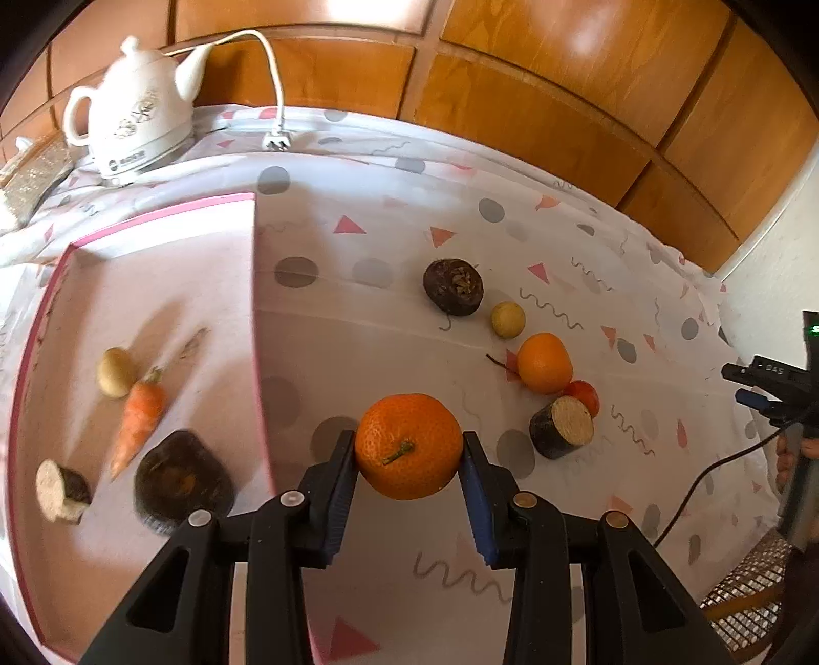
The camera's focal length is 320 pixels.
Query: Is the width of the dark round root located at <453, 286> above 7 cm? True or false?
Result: false
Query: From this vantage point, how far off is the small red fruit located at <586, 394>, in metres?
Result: about 0.186 m
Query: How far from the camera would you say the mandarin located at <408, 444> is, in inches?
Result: about 3.6 in
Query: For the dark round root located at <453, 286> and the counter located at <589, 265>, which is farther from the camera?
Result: the counter
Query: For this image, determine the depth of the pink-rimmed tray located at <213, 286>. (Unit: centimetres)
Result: about 17.5 cm
